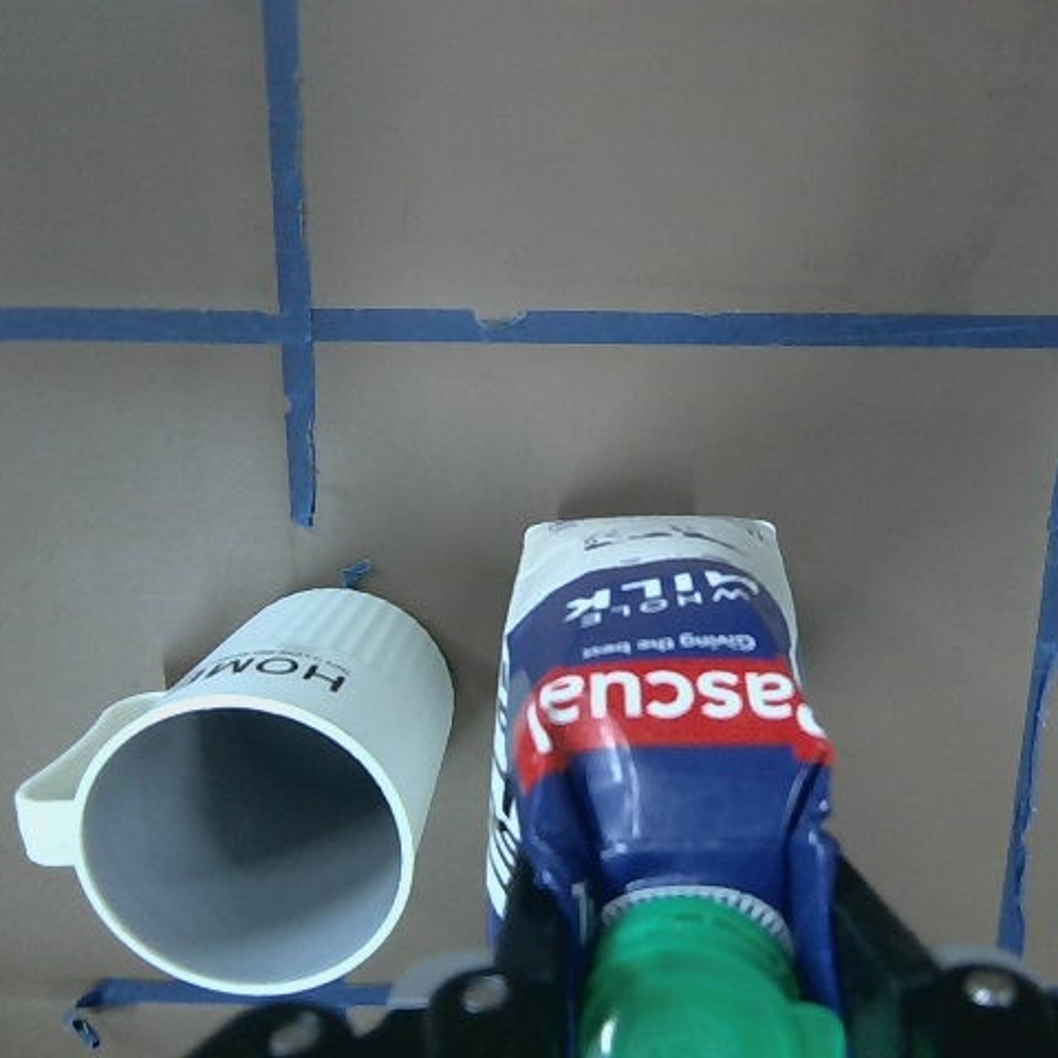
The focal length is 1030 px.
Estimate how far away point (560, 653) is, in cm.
17.3
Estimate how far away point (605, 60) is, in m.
0.294
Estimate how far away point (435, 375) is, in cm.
31.6
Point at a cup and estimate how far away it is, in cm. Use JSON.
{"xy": [236, 814], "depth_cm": 31.6}
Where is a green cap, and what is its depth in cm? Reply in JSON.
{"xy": [686, 981], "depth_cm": 13.1}
